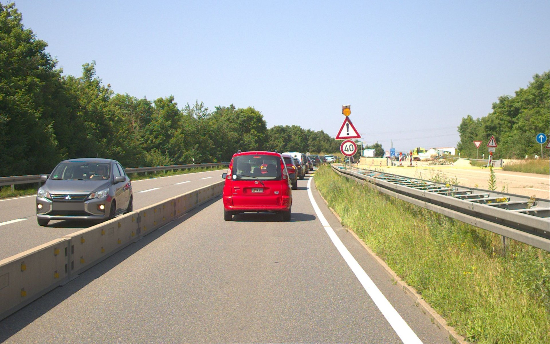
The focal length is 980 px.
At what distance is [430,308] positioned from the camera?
9.63m

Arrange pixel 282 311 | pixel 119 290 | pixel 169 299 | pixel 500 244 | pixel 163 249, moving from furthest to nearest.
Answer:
pixel 163 249
pixel 500 244
pixel 119 290
pixel 169 299
pixel 282 311

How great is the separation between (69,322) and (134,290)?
86.5 inches

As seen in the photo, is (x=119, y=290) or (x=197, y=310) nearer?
(x=197, y=310)

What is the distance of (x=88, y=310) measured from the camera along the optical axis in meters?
9.74

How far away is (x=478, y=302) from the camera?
910cm

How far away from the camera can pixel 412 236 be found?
49.1ft

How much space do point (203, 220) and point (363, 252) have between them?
813cm

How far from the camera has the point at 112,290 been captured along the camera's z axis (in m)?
11.3

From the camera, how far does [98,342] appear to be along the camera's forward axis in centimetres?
814

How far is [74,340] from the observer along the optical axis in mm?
8222

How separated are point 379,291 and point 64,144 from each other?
4289cm

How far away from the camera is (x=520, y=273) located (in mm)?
9386

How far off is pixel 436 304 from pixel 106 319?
10.5 ft

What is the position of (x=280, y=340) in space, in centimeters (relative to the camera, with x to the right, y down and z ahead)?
(6, 143, 821)

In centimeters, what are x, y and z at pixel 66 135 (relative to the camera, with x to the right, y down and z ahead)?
(-1219, -195, 5799)

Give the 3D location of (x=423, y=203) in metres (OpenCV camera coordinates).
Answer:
(2.61, 0.60, 17.09)

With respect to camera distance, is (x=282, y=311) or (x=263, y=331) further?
(x=282, y=311)

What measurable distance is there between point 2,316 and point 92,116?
59033 mm

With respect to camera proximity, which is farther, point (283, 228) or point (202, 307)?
point (283, 228)

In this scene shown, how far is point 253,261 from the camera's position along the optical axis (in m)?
14.4

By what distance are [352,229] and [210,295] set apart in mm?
10031

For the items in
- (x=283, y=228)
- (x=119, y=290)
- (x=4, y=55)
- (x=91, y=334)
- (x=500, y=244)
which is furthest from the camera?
(x=4, y=55)
